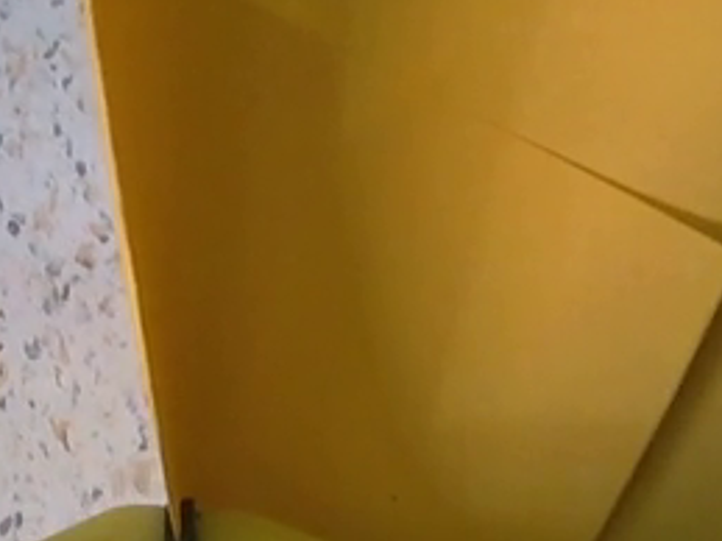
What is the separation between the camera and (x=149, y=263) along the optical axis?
109 millimetres

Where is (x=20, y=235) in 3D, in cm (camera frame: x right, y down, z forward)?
(-4.2, -0.4, 13.1)

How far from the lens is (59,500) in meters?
0.122

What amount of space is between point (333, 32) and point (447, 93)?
0.53 inches

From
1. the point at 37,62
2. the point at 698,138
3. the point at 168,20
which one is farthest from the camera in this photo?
the point at 37,62

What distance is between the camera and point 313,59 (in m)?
0.100

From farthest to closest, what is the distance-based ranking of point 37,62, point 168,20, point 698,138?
point 37,62 → point 168,20 → point 698,138

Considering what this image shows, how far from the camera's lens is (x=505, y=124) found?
8.9 centimetres

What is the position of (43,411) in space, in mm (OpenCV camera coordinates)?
(-37, 17, 125)

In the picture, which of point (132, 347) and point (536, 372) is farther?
point (132, 347)

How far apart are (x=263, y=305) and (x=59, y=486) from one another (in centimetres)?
3.9

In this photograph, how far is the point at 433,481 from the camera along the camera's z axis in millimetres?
92

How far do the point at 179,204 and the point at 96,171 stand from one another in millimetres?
21

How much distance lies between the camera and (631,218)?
0.084m

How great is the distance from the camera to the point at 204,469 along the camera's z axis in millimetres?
105

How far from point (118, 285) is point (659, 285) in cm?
6.0

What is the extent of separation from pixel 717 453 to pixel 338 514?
0.104 feet

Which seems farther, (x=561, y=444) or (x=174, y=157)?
(x=174, y=157)

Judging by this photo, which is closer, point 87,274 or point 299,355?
point 299,355

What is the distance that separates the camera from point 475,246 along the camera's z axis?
0.091 metres

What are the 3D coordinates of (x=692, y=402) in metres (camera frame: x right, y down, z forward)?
(0.023, 0.009, 0.083)

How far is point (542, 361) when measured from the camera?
87 millimetres
